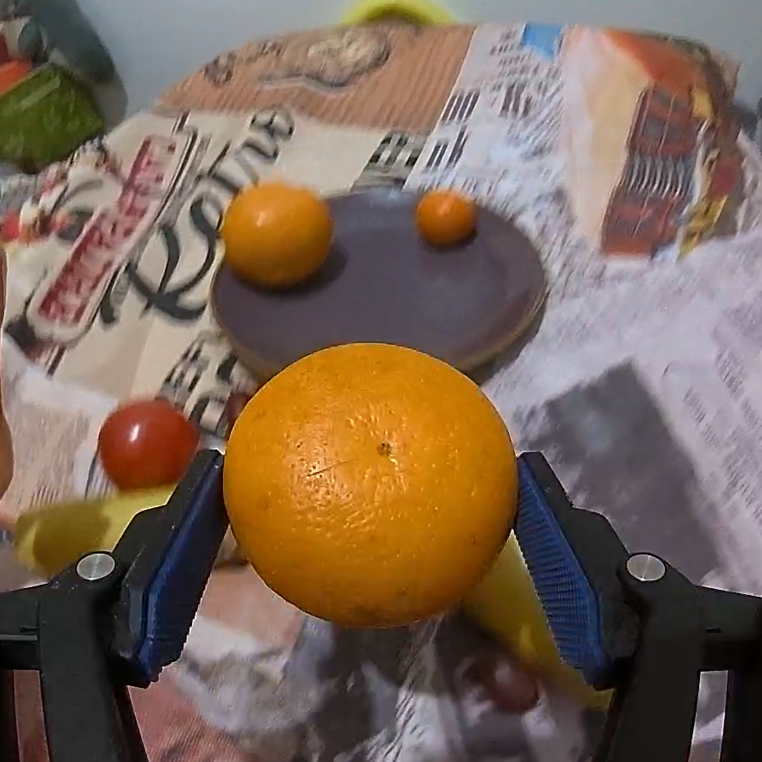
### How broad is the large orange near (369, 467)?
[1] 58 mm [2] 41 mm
1

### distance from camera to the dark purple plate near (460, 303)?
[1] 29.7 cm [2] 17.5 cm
1

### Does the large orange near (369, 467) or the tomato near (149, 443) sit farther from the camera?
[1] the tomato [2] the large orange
1

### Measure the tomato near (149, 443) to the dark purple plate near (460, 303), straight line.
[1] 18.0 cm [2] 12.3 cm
1

